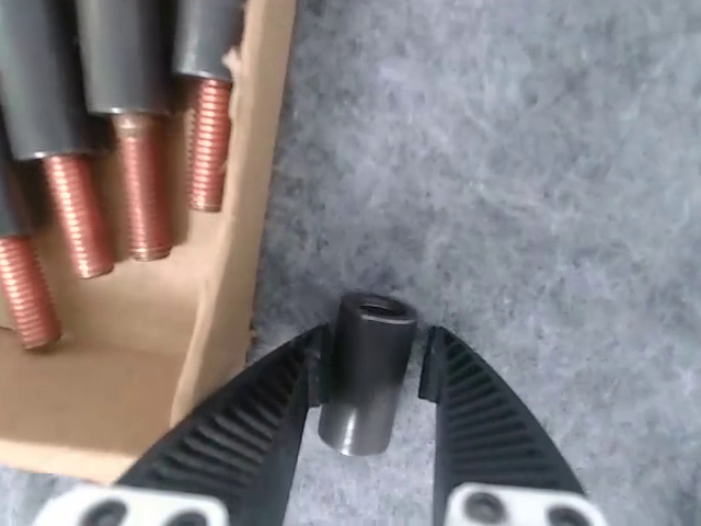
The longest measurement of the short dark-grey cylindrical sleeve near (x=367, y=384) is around 39 mm.
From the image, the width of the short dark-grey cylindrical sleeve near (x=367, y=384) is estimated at 17 mm.
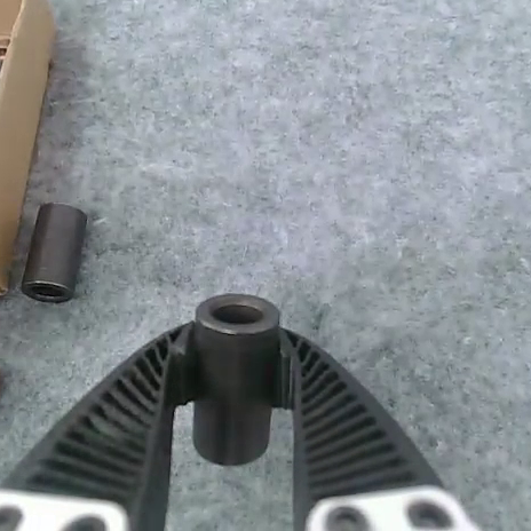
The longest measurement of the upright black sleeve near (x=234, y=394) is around 42 mm.
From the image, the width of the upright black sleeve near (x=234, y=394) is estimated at 19 mm.
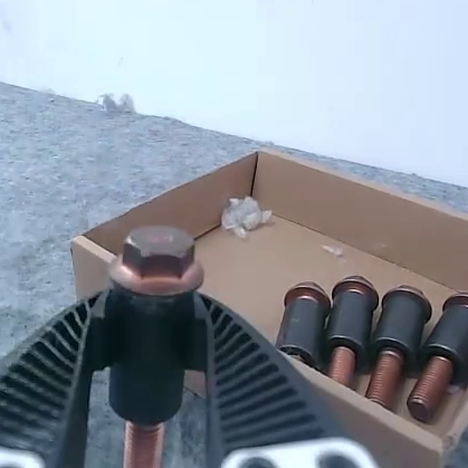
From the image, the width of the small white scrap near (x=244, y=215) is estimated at 23 mm.
